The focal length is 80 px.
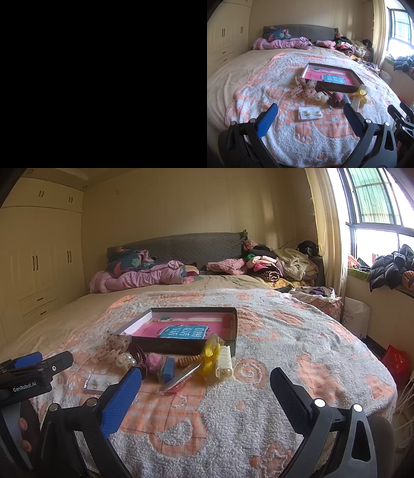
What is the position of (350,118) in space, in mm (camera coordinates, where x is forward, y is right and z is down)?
(83, 50, 45)

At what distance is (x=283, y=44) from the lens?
1261mm

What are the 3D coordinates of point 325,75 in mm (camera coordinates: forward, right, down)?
(432, 83, -36)

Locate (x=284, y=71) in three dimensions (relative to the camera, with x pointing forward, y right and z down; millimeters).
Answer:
(441, -148, -64)

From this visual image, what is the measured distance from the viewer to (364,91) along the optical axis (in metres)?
0.284

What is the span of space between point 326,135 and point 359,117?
5.51 inches

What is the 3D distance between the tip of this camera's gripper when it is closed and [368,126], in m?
0.098

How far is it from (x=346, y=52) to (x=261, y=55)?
1609mm

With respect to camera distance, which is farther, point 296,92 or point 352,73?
point 352,73

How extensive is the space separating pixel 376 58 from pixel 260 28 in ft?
10.961

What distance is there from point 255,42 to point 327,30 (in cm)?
182.1

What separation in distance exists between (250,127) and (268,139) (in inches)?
5.50

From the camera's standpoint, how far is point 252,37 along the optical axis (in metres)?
1.817

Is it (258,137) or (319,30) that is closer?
(258,137)

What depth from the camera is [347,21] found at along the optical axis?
68.77 inches

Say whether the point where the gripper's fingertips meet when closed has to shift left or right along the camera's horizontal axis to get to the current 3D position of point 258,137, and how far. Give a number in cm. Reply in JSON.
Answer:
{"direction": "left", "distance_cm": 4.1}

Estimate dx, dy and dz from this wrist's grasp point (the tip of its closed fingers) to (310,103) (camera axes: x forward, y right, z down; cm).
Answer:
(12.2, 0.1, 3.5)

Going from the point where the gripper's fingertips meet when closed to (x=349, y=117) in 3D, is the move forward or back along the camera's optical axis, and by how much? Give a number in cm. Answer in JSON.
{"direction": "back", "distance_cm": 4.5}

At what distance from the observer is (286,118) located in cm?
19.6

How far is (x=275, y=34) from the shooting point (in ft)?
3.887

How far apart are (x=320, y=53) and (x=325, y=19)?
1.604 metres

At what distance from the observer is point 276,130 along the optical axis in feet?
0.538

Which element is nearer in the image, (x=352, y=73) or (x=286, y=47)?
(x=352, y=73)

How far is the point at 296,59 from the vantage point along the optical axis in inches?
25.73

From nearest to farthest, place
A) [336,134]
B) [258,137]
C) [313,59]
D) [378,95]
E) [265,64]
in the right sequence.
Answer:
1. [258,137]
2. [336,134]
3. [378,95]
4. [265,64]
5. [313,59]

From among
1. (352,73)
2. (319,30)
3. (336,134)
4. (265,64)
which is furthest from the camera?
(319,30)

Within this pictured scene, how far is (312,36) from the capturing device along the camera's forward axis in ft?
6.093
